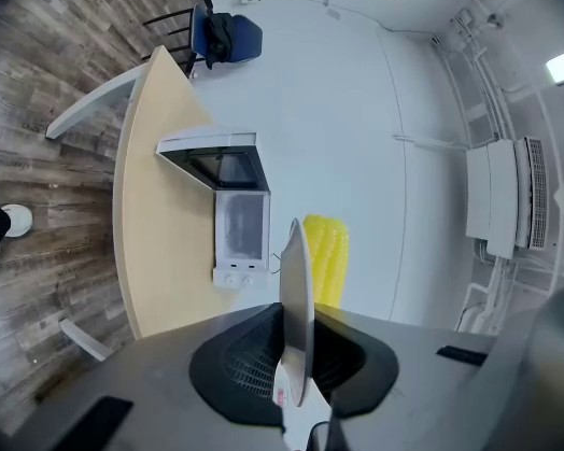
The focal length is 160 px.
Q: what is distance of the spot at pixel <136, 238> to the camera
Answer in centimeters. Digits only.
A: 25.6
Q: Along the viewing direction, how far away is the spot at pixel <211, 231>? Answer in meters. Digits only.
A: 0.616
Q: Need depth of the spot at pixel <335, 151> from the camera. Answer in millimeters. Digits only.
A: 1105
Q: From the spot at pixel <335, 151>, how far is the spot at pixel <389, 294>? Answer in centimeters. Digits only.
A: 129.2
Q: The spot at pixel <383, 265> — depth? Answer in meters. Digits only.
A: 1.193
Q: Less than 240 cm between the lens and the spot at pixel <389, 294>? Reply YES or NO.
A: YES
